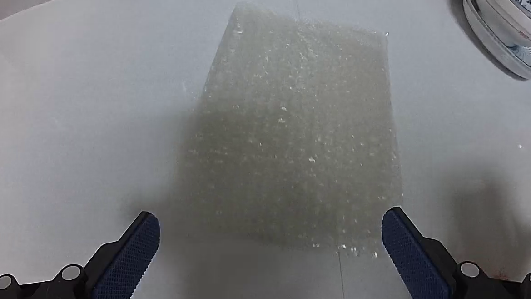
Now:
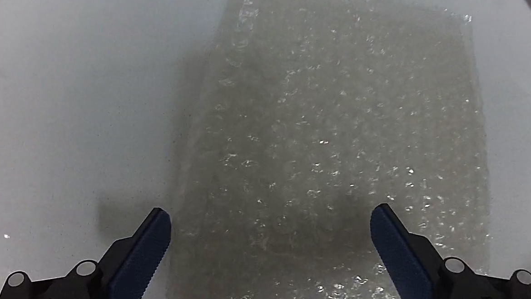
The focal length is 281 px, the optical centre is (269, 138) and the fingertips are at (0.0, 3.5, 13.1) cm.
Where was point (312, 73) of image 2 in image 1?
[279, 85]
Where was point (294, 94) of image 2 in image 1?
[265, 102]
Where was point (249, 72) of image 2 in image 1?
[237, 88]
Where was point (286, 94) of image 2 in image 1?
[259, 102]
